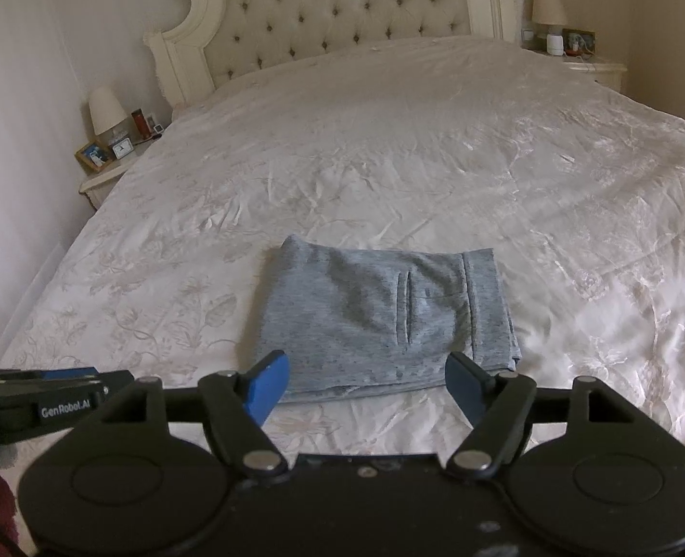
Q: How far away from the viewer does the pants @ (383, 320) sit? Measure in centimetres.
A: Around 39.9 cm.
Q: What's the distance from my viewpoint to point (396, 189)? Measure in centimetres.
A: I'd say 63.7 cm.
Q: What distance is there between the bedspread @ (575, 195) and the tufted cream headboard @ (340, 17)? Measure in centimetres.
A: Straight line: 145.7 cm.
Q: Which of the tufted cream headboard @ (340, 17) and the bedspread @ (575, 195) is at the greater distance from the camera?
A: The tufted cream headboard lies farther out.
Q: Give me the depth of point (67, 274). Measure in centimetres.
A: About 69.2 cm.
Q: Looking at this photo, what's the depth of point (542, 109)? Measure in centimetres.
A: The camera is 78.3 cm from point (542, 109).
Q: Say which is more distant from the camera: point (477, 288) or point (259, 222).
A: I think point (259, 222).
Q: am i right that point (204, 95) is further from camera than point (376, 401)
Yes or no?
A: yes
